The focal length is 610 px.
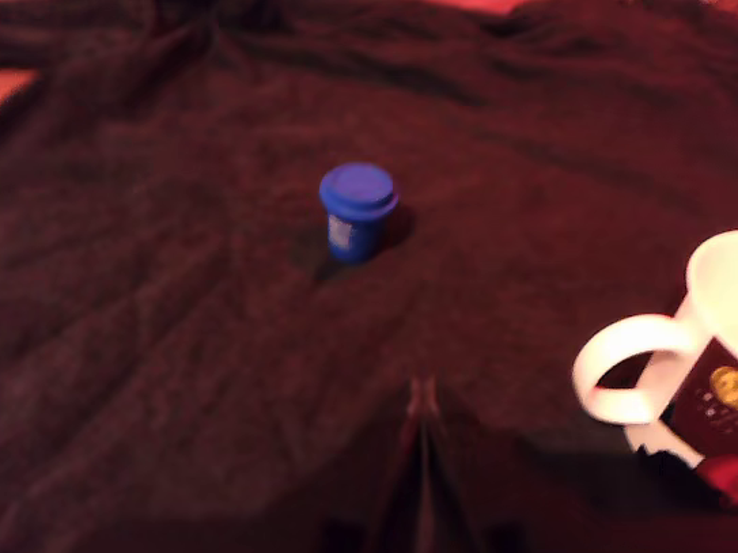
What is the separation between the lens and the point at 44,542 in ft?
0.657

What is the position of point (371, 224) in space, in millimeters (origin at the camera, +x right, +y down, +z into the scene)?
(1, -24, 279)

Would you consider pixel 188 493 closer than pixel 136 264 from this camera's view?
Yes

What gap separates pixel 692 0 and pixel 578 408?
1.221 ft

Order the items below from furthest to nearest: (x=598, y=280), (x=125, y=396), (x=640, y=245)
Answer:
1. (x=640, y=245)
2. (x=598, y=280)
3. (x=125, y=396)

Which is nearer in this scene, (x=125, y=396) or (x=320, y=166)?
(x=125, y=396)

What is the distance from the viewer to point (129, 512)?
209 mm

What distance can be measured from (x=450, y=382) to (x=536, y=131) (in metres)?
0.209

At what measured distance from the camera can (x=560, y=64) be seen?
0.418m

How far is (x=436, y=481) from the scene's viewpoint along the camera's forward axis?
0.342 feet

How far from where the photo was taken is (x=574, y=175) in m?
0.373

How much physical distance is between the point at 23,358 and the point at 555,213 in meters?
0.268

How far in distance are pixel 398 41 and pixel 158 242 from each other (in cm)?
24.7

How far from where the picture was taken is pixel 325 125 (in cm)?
38.2

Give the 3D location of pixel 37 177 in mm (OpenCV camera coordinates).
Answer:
(-166, -50, 316)

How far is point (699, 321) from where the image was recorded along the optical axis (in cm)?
20.2

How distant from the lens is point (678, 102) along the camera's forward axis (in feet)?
1.324

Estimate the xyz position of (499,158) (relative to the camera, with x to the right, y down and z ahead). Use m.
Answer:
(0.081, -0.074, 0.377)

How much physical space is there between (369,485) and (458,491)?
12mm

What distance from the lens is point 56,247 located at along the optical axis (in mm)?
286

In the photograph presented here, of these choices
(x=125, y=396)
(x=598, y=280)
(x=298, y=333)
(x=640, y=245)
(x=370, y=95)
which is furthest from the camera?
(x=370, y=95)

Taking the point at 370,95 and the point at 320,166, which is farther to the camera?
the point at 370,95

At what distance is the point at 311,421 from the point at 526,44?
339 millimetres
